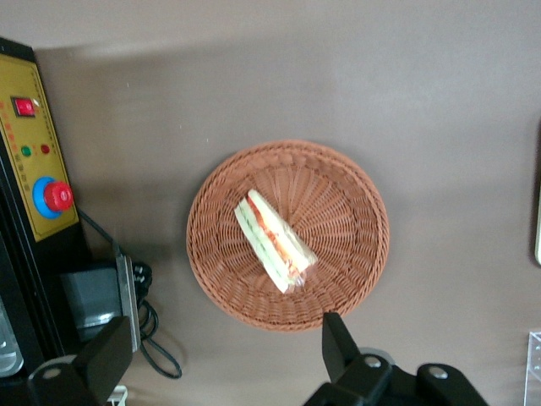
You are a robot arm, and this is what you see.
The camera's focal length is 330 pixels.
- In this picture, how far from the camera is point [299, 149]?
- The camera is 44.4 centimeters from point [299, 149].
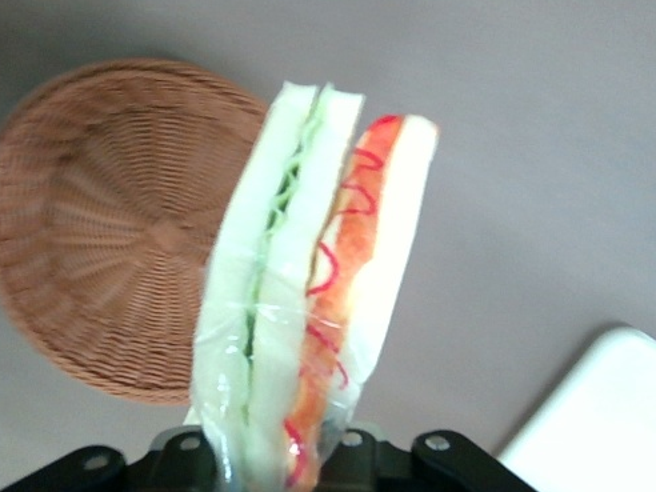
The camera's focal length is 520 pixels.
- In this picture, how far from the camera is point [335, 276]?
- The camera is 12.9 centimeters from point [335, 276].
